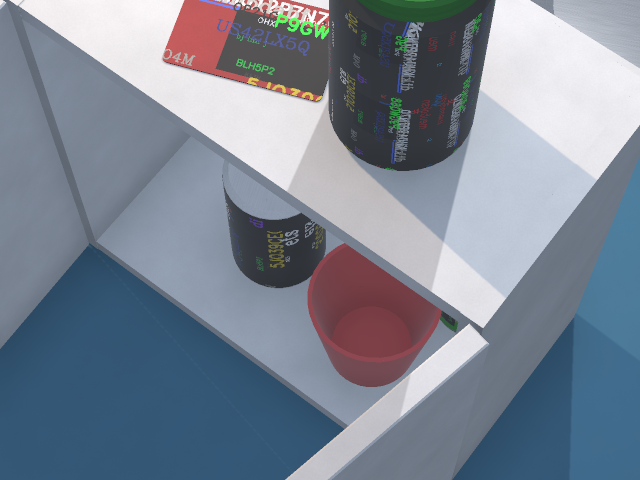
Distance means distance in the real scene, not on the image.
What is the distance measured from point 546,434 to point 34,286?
14.28 inches

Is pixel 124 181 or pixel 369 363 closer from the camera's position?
pixel 369 363

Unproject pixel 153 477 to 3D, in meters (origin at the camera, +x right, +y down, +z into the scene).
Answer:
(-0.111, 0.159, 1.036)

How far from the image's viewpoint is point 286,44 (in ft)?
2.633

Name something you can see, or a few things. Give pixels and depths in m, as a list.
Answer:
- cup (367, 318): 1.063 m

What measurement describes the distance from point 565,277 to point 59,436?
0.368 m

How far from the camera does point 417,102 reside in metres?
0.704

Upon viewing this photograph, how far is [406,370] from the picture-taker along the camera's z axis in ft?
3.433

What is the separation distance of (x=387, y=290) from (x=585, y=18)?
28.7cm

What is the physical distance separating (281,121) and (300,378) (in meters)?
0.306

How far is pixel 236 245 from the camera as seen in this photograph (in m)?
1.041

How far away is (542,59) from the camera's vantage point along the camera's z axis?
0.799m

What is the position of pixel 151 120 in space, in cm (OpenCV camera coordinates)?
(-11.4, -8.1, 104.9)

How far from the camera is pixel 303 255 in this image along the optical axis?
3.390 ft

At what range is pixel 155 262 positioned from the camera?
3.560ft

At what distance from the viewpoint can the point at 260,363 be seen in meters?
1.059

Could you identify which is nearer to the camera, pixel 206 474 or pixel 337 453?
pixel 337 453

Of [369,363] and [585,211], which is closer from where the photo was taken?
[585,211]
